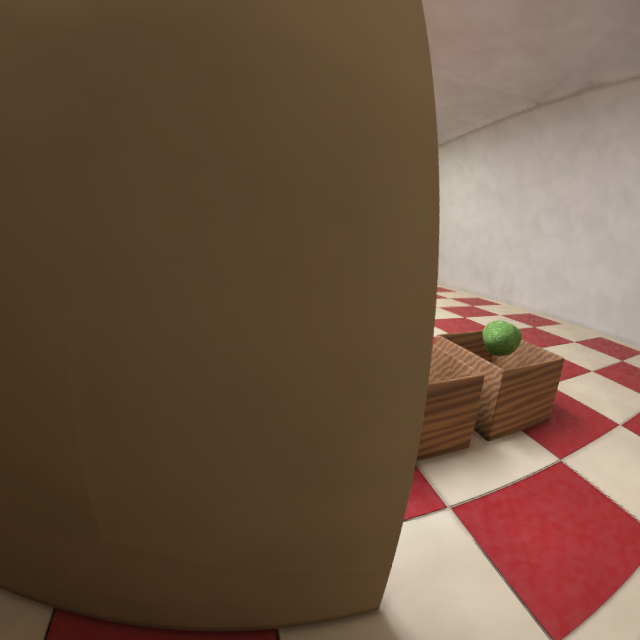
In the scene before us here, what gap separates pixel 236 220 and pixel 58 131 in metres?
0.248

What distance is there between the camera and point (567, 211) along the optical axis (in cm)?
309.5

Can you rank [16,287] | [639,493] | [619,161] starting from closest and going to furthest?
[16,287] < [639,493] < [619,161]

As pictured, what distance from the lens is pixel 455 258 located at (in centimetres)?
577.0

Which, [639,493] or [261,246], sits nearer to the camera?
[261,246]

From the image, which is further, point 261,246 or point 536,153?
point 536,153

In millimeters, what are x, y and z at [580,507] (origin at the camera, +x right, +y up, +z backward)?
(913, -657, -732)

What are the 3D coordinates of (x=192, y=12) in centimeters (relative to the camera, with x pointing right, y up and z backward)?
(-14.7, 35.4, -22.9)

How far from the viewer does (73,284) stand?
280mm

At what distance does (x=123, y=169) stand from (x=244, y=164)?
0.427 ft

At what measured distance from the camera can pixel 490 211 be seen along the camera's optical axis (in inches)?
181.57

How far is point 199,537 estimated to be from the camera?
0.389 meters

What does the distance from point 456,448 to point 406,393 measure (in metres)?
1.012

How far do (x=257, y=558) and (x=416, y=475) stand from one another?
0.814m

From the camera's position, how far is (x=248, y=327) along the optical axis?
333mm

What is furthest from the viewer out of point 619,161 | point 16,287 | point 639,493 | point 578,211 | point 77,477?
point 578,211

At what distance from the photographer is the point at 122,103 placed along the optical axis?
24.5cm

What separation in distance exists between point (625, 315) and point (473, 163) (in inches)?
145.05

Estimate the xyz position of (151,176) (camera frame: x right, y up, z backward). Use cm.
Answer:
(-17.1, 14.6, -27.5)

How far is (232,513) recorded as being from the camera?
388 millimetres

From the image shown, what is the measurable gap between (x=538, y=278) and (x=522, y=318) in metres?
0.825

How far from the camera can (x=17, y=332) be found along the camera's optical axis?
0.890ft

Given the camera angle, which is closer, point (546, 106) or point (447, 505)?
point (447, 505)
